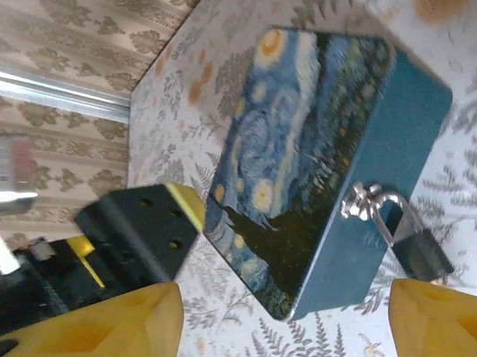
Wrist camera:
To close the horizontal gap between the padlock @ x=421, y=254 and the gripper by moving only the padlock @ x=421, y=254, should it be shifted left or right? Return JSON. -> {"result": "left"}
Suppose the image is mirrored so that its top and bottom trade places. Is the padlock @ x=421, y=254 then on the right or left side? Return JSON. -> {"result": "right"}
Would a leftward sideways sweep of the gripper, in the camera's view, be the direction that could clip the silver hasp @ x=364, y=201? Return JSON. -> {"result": "no"}
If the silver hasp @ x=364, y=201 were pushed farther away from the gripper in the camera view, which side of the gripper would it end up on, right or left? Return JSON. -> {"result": "right"}
